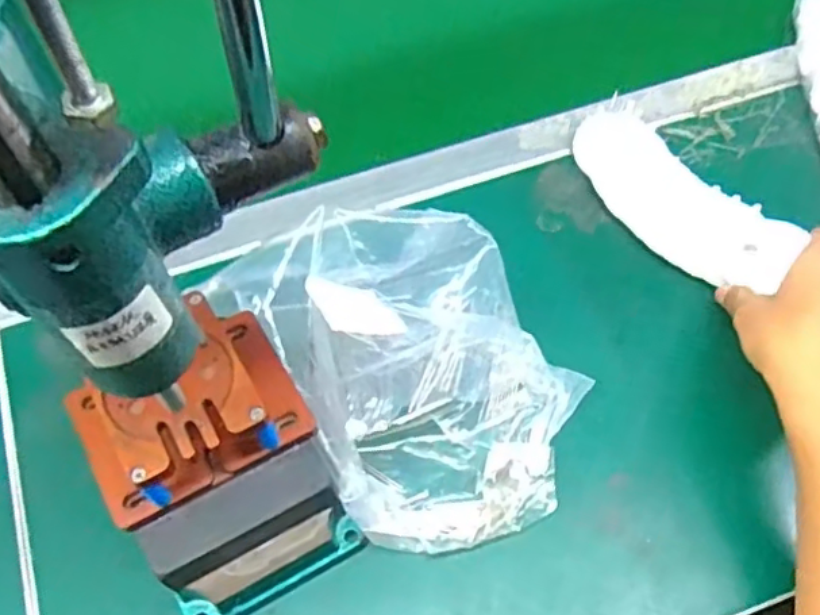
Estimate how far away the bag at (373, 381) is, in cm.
45.6
